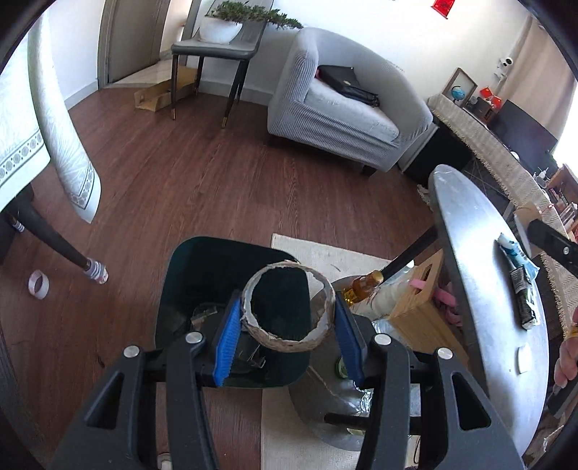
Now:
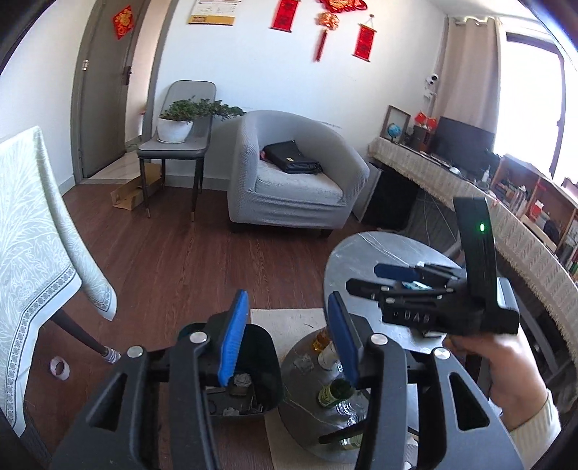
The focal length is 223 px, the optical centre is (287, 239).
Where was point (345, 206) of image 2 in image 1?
[398, 148]
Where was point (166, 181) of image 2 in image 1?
[200, 86]
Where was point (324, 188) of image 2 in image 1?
[380, 121]
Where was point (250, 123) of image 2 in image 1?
[309, 35]
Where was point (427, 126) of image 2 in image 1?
[492, 103]
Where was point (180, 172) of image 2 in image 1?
[218, 78]
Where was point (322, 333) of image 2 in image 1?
[359, 282]
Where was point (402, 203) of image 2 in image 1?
hidden
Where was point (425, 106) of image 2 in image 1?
[493, 83]
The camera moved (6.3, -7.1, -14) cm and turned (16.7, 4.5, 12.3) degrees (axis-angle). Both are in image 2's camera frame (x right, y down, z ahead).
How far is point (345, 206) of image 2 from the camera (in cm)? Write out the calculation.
Match in image 1: (398, 148)
Lens distortion: too large to triangulate
Depth by eye ≈ 120.0 cm
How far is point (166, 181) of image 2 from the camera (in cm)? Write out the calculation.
Match in image 1: (200, 86)
Lens distortion: too large to triangulate
Depth by eye ≈ 149.3 cm
